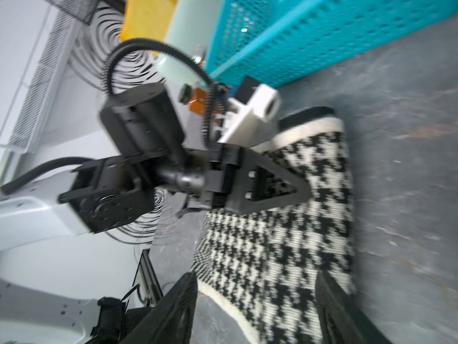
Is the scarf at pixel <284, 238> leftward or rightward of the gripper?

right

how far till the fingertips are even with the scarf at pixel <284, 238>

approximately 0.085 m

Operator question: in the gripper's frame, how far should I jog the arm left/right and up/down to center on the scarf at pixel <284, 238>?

right: 0.028 m, down: 0.057 m

